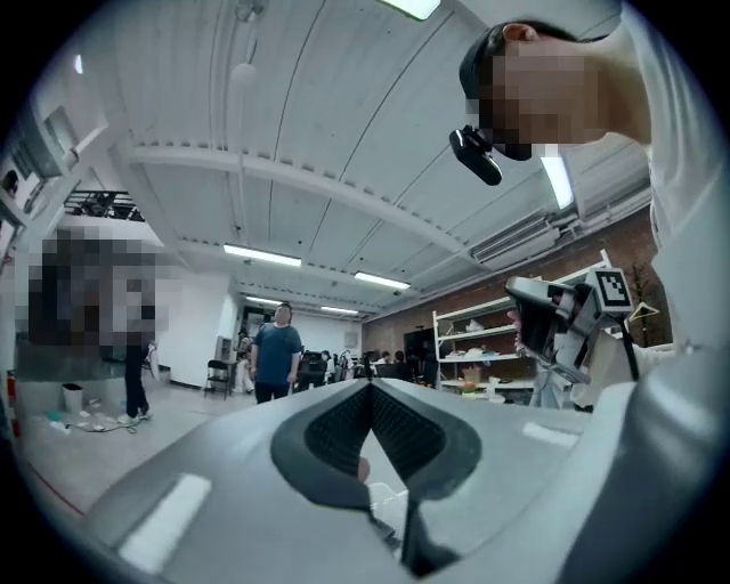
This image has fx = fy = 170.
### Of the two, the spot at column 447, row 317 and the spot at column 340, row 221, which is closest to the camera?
the spot at column 340, row 221

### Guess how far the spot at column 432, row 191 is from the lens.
1.81 meters

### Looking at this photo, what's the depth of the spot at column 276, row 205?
2.00 meters

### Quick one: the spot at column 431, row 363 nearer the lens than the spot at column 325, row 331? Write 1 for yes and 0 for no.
1

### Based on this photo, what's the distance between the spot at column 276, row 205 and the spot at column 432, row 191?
2.00 meters

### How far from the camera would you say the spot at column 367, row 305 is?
5.90 meters

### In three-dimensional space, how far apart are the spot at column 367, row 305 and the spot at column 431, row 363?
3.12 meters

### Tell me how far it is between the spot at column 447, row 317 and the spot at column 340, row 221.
2.75 meters

